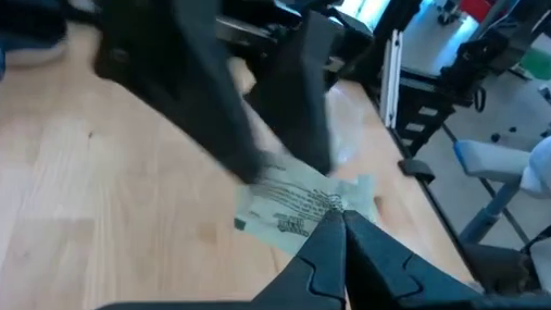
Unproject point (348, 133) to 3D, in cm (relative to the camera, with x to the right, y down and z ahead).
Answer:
(10.3, -3.0, 48.8)

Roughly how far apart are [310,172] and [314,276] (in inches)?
2.45

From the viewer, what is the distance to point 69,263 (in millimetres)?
253

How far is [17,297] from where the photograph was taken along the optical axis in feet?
0.75

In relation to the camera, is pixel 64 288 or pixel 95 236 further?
pixel 95 236

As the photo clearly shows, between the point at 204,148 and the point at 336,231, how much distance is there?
0.07m

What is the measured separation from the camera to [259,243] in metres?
0.31

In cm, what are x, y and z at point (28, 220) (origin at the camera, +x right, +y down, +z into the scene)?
(-17.5, 4.7, 26.5)

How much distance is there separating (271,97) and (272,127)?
1.6 centimetres

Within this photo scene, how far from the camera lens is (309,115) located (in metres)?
0.15

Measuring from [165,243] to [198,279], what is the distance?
0.04 metres

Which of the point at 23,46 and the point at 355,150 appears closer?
the point at 23,46

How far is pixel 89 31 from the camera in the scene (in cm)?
44.3

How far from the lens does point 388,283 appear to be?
0.203ft

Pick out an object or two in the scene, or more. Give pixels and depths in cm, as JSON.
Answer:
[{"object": "packet", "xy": [298, 206], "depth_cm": 12.3}]

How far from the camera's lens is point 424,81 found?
682 millimetres

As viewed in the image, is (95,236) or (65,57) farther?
(65,57)

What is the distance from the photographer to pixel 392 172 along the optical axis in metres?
0.46
